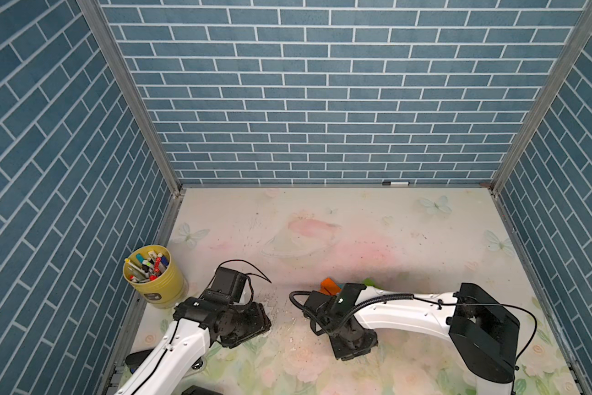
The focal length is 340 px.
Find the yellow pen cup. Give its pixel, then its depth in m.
(151, 271), 0.900 m
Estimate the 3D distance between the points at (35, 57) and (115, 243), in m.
0.462
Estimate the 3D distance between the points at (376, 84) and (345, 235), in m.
0.468
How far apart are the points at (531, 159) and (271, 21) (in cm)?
88.8
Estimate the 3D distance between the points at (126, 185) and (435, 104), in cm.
94.0
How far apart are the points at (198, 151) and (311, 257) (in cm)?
53.5
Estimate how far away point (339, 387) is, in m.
0.811
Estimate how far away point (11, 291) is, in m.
0.606
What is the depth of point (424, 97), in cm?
100.2
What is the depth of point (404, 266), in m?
1.021
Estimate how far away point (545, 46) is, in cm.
89.3
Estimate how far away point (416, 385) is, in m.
0.815
